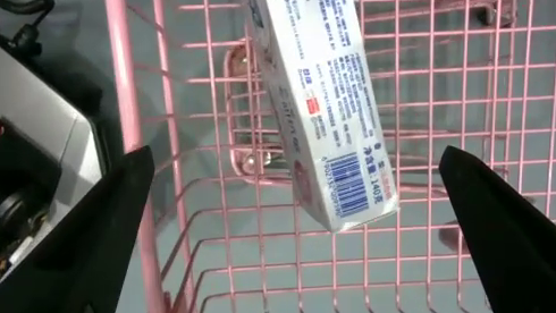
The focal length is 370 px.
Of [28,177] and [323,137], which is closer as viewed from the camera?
[323,137]

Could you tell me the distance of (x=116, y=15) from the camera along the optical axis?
0.130 metres

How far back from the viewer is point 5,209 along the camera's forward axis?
0.674 meters

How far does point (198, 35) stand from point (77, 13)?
268mm

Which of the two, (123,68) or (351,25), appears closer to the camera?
(123,68)

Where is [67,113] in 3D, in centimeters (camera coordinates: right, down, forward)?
(-35.6, -7.1, 62.0)

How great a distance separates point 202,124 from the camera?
862mm

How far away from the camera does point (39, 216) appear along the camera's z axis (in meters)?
0.701

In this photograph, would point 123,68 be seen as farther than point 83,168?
No

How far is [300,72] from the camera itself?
7.44 inches

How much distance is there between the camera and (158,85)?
33.33 inches

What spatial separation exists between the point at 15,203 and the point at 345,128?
720 mm

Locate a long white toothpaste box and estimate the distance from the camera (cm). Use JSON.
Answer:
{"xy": [319, 82], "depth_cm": 19.0}

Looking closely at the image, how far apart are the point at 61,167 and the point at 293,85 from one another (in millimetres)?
591

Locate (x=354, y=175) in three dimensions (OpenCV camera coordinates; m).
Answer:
(0.039, 0.010, 0.197)

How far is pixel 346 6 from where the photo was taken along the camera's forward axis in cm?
18.8

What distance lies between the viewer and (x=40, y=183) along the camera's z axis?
65.8cm

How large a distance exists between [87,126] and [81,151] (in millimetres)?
45
